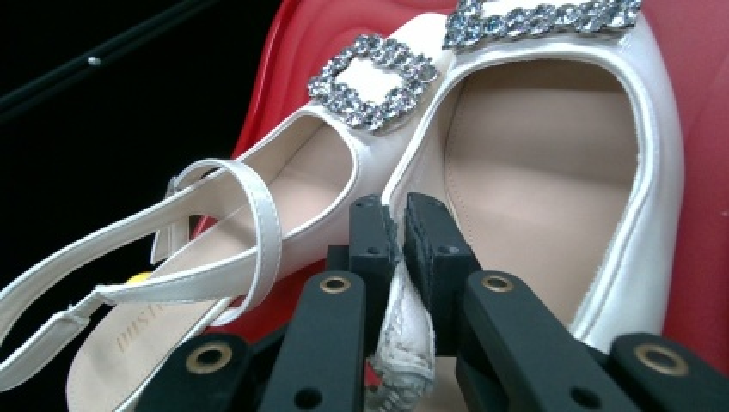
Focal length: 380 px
Find the distance between the white sandal seen at x=552, y=172 and the camera. Measure in cm. Number only.
12.9
What's the depth to the surface at x=705, y=45, in cm? Number only.
12.4
Report the point-to-point distance between the white sandal seen at x=552, y=172 and the surface at x=167, y=28. Measure in cm. Number only.
112.6
